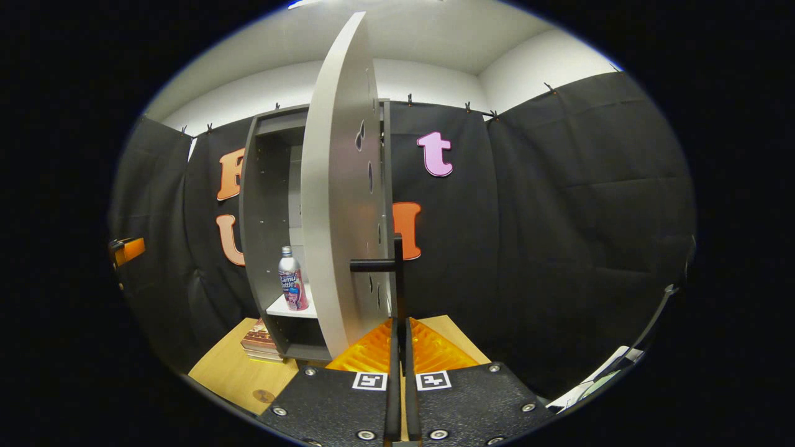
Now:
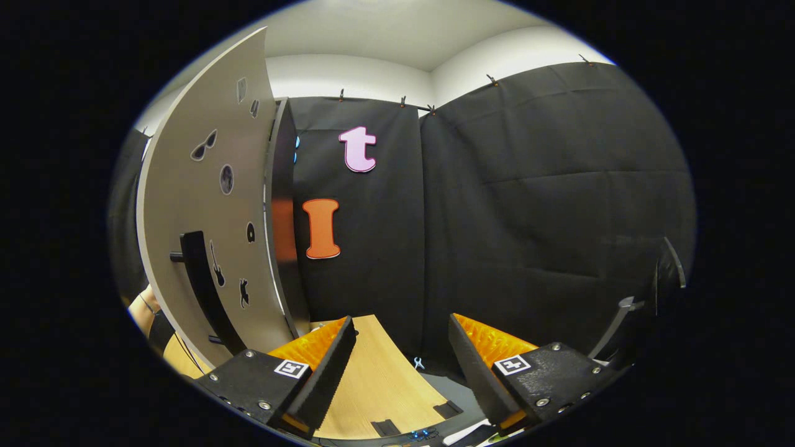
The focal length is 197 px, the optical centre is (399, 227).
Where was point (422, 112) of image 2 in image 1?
[486, 117]
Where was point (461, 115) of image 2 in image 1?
[526, 122]
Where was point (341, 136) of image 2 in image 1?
[419, 141]
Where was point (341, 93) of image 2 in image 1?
[409, 98]
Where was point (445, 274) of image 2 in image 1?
[518, 276]
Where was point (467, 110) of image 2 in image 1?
[532, 115]
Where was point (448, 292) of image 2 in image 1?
[518, 291]
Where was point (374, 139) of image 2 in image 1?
[449, 144]
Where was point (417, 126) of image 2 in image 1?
[485, 132]
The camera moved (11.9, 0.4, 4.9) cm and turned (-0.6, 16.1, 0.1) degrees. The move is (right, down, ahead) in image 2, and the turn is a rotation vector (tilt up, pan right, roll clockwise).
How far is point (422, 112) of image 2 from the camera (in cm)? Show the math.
In image 1: (486, 117)
Lens distortion: too large to triangulate
Estimated depth ≈ 107.9 cm
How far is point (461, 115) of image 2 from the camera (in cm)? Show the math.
In image 1: (526, 122)
Lens distortion: too large to triangulate
Estimated depth ≈ 78.3 cm
